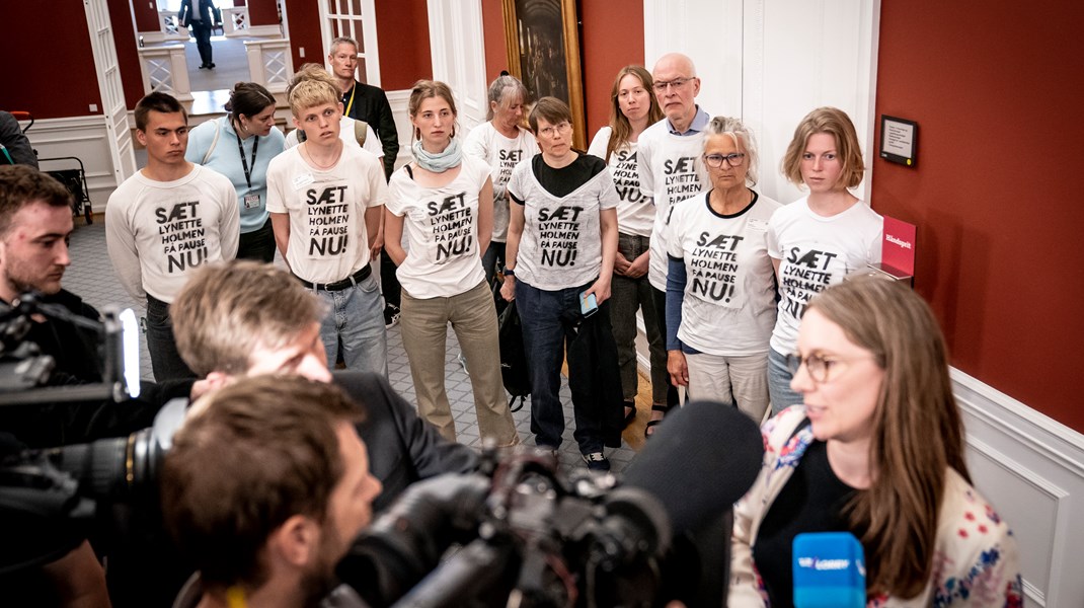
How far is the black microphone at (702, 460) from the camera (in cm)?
129.7
